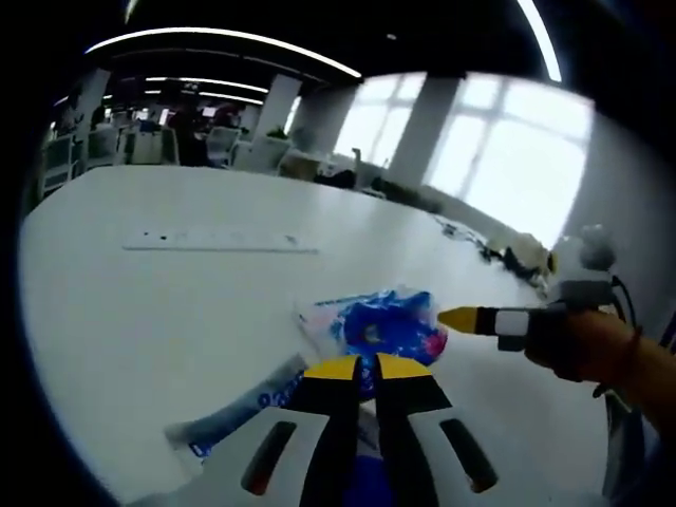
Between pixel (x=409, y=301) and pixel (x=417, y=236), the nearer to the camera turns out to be pixel (x=409, y=301).
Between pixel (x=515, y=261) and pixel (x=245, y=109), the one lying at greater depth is pixel (x=245, y=109).
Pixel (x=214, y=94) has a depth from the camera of three hundred thirty-four centimetres.
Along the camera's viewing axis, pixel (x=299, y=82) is four hundred two centimetres out.
